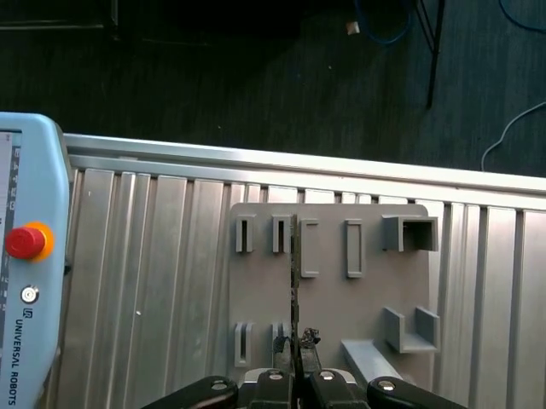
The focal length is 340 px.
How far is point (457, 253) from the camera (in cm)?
35.8
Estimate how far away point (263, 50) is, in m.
1.162
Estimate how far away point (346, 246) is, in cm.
34.4
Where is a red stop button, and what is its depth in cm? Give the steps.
Location: (26, 242)
Endpoints: (25, 227), (25, 258)
Apparent size = 258 − 227 = 31 px
Actual size ≈ 2.8 cm
Depth = focal length × actual size / apparent size = 340 × 2.8 / 31 = 30.7 cm
